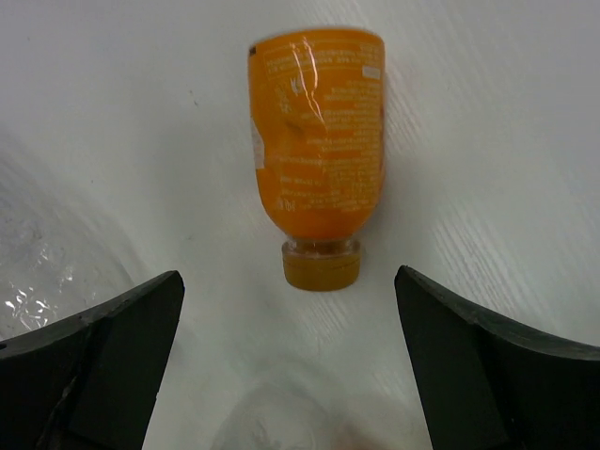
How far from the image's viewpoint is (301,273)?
0.584ft

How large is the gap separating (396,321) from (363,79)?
5.20 inches

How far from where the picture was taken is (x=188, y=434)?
0.26 metres

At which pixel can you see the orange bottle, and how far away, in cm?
[318, 140], 15.1 cm

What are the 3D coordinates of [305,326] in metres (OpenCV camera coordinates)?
(0.003, 0.061, 0.224)

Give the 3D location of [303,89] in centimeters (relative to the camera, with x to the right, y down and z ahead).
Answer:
(0.1, -5.4, 14.8)

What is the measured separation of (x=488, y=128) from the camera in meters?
0.18

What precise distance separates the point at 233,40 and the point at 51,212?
174 millimetres

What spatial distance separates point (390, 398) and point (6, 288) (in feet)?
0.95

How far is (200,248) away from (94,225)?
8.0 centimetres

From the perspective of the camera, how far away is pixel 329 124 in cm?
14.9

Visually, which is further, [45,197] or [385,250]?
[45,197]

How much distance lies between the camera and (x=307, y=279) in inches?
6.99

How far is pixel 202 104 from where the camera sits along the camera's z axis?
220 millimetres

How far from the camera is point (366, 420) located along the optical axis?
0.733ft

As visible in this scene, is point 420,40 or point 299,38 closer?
point 299,38

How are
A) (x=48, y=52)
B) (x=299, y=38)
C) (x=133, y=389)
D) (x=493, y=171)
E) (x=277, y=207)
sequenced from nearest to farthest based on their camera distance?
(x=133, y=389)
(x=299, y=38)
(x=277, y=207)
(x=493, y=171)
(x=48, y=52)

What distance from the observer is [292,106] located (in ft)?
0.50
